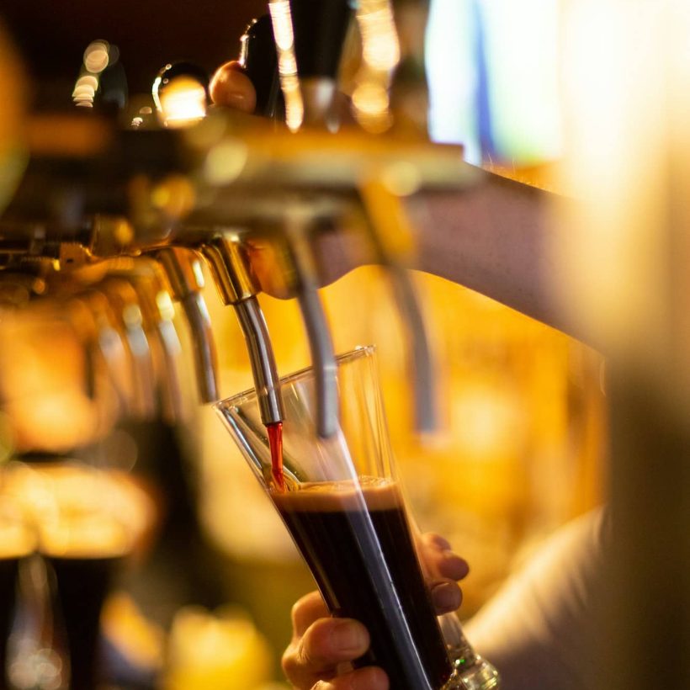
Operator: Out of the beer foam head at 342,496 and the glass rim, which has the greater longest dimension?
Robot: The glass rim
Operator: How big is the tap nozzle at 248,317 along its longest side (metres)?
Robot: 0.093 metres
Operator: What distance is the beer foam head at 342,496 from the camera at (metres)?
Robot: 0.723 metres
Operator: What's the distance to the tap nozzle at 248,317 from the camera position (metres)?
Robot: 0.664 metres
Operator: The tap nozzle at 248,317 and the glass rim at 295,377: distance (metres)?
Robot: 0.057 metres
